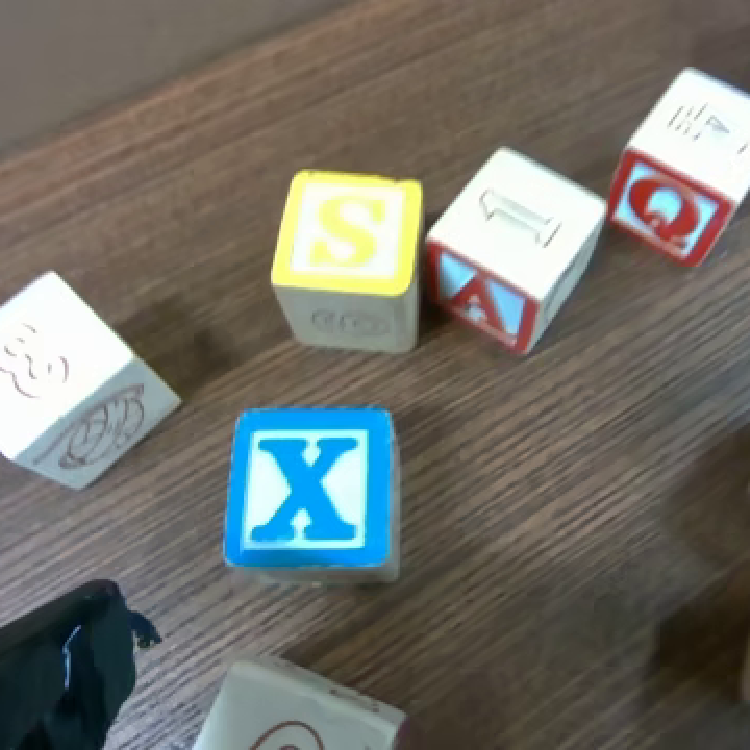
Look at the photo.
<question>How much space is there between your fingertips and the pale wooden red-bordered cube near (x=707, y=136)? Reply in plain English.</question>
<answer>The fingertips are 124 mm from the pale wooden red-bordered cube near (x=707, y=136).</answer>
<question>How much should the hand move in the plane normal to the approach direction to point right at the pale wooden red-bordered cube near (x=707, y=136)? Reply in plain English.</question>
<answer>In the tool frame, pointing the fingers straight at the pale wooden red-bordered cube near (x=707, y=136) calls for a shift of 58 mm to the right and 53 mm up.</answer>
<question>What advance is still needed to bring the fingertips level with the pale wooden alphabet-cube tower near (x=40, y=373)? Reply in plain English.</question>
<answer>50 mm ahead.</answer>
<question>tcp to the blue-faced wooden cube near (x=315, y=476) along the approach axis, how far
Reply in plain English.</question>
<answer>Close to 34 mm.</answer>
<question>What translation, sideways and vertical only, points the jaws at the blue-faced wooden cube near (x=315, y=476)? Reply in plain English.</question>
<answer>About 27 mm to the left and 0 mm up.</answer>
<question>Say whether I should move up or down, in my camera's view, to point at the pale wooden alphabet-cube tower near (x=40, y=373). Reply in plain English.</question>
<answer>Up.</answer>
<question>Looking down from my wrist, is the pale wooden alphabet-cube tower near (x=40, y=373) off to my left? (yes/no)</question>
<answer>yes</answer>
